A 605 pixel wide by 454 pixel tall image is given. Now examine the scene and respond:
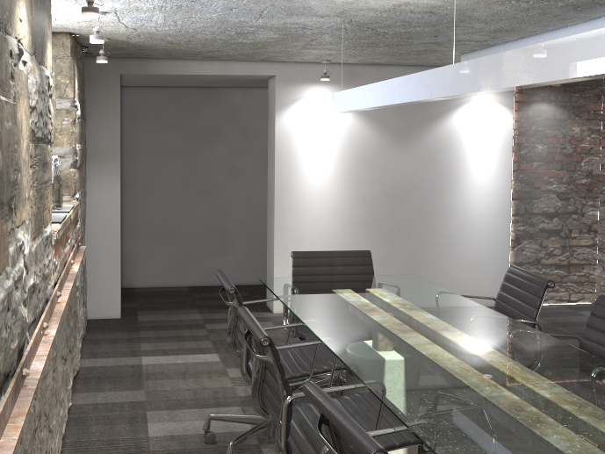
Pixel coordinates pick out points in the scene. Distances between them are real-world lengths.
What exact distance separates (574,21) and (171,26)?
2.32 m

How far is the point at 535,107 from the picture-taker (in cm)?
667

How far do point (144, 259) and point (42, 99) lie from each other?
5.13 m

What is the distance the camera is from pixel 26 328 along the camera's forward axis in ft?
7.56

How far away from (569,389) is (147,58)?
474cm

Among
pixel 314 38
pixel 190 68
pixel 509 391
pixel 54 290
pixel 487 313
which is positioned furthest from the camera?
pixel 190 68

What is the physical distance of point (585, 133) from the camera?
19.6 feet

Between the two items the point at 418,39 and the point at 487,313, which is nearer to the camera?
the point at 487,313

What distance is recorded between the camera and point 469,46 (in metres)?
5.50

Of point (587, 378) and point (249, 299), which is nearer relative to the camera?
point (587, 378)

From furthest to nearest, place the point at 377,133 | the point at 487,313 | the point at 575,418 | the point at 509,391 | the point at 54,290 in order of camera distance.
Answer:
the point at 377,133
the point at 487,313
the point at 54,290
the point at 509,391
the point at 575,418

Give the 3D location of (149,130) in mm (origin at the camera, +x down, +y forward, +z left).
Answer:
(-962, 7662, 1522)

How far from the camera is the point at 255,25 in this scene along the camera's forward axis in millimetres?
4518

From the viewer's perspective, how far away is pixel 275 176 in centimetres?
661

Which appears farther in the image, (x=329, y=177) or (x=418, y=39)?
(x=329, y=177)

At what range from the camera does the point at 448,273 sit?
278 inches

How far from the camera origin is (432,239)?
6.99 metres

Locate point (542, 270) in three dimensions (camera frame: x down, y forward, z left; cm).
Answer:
(36, 664, -200)

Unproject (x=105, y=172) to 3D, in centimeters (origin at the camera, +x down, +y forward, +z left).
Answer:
(-45, 629, 161)

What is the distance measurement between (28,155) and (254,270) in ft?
18.4

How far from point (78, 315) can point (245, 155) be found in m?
3.36

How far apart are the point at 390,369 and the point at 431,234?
447cm

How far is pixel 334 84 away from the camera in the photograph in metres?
6.65
